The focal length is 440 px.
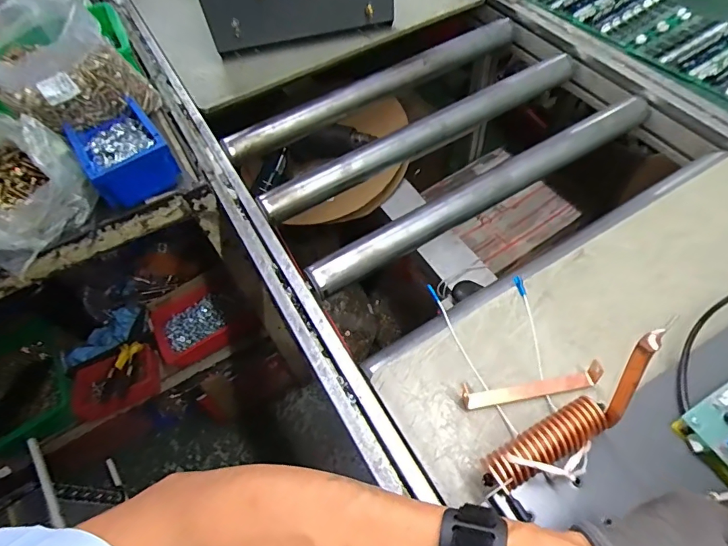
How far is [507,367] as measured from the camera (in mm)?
461

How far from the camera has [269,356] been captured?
40.17 inches

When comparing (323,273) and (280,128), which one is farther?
(280,128)

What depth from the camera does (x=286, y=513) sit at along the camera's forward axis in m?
0.262

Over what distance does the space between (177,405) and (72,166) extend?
0.718 metres

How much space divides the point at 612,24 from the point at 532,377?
0.677 metres

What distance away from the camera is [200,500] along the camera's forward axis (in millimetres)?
272

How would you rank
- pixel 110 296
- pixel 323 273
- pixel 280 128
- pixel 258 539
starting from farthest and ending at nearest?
pixel 110 296 → pixel 280 128 → pixel 323 273 → pixel 258 539

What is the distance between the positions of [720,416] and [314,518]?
350mm

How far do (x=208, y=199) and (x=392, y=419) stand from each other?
1.325 feet

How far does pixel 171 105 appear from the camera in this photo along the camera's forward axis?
0.728 metres

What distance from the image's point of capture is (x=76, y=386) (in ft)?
2.763

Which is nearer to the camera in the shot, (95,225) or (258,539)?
(258,539)

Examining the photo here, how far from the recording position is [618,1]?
0.802 metres

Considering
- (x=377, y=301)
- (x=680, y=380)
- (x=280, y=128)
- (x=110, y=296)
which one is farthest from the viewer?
(x=377, y=301)

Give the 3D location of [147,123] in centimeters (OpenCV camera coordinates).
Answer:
(-29.2, -20.2, 59.5)

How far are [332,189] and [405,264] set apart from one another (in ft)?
1.761

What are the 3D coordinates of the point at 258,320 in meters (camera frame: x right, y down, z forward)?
(-0.219, 0.100, 0.919)

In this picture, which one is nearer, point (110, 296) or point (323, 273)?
point (323, 273)

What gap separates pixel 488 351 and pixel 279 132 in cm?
48.5

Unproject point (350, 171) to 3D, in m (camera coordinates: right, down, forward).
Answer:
(-0.021, -0.154, 0.671)

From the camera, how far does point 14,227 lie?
0.520 metres

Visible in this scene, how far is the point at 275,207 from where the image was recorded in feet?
2.077
